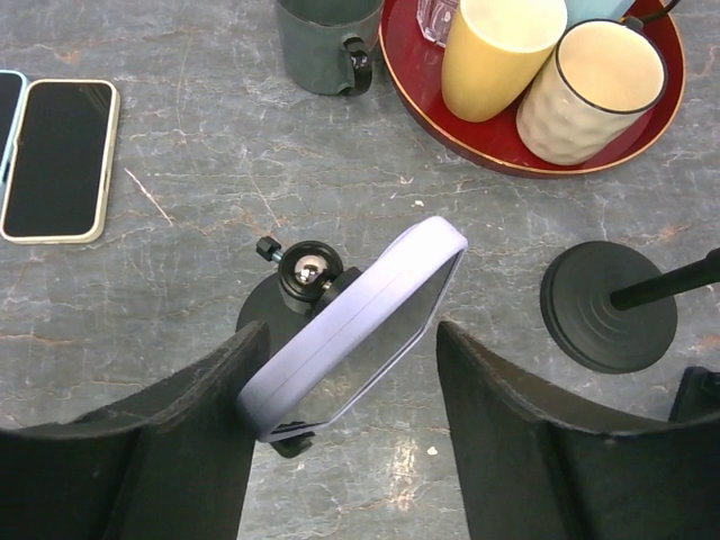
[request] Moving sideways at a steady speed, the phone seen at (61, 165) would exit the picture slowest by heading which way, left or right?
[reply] right
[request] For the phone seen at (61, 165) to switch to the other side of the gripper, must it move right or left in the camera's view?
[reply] right
